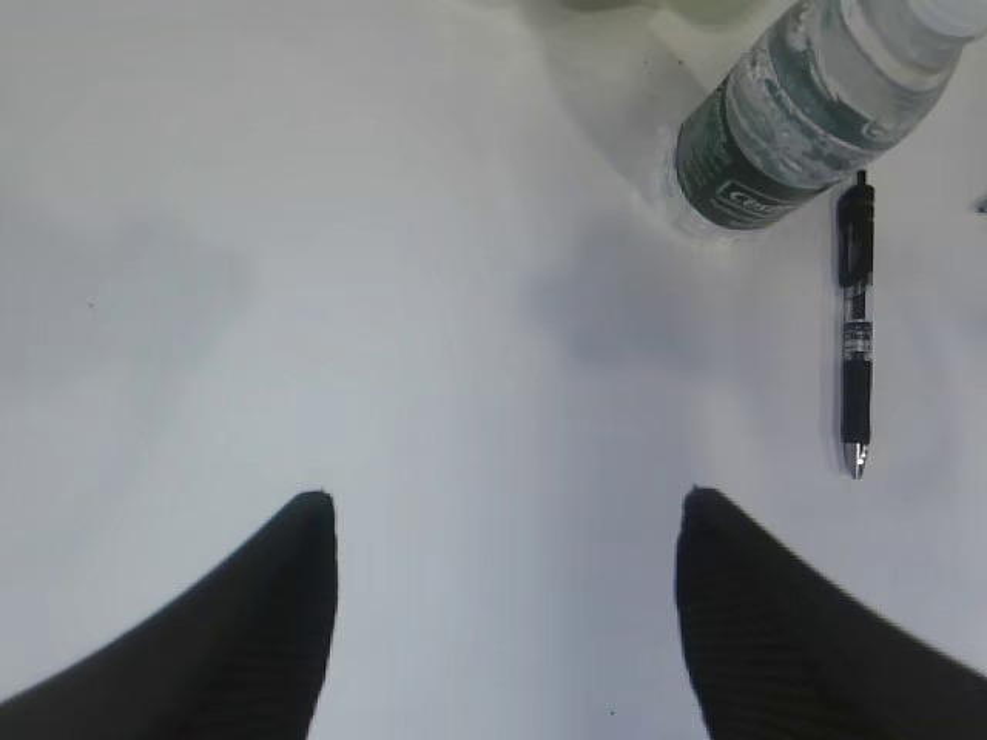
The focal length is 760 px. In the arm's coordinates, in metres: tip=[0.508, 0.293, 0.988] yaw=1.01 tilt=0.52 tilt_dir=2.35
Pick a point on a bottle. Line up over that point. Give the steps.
Bottle: at (844, 76)
Where the gripper would land: (435, 484)
Gap right in the picture ≈ 0.116 m
Gap up in the picture ≈ 0.131 m
Picture right, in the arm's axes = (cos(yaw), sin(yaw)) = (cos(1.01), sin(1.01)) = (0.532, 0.847)
Picture up, in the arm's axes = (-sin(yaw), cos(yaw)) = (-0.847, 0.532)
Move = gap right * picture right + gap up * picture up = 0.116 * (0.532, 0.847) + 0.131 * (-0.847, 0.532) = (-0.049, 0.168) m
New position = tip + move = (0.508, 0.293) + (-0.049, 0.168) = (0.459, 0.461) m
Length of the move = sqrt((-0.049)^2 + 0.168^2) = 0.175 m
Lined up already (within 0.02 m)? 0.175 >= 0.02, so no
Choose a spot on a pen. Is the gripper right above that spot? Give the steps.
Pen: at (855, 211)
Where the gripper would land: (435, 484)
Gap right in the picture ≈ 0.196 m
Gap up in the picture ≈ 0.130 m
Picture right, in the arm's axes = (cos(yaw), sin(yaw)) = (cos(1.01), sin(1.01)) = (0.532, 0.847)
Picture up, in the arm's axes = (-sin(yaw), cos(yaw)) = (-0.847, 0.532)
Move = gap right * picture right + gap up * picture up = 0.196 * (0.532, 0.847) + 0.130 * (-0.847, 0.532) = (-0.006, 0.235) m
New position = tip + move = (0.508, 0.293) + (-0.006, 0.235) = (0.502, 0.528) m
Length of the move = sqrt((-0.006)^2 + 0.235^2) = 0.235 m
Lined up (within 0.02 m)? 0.235 >= 0.02, so no
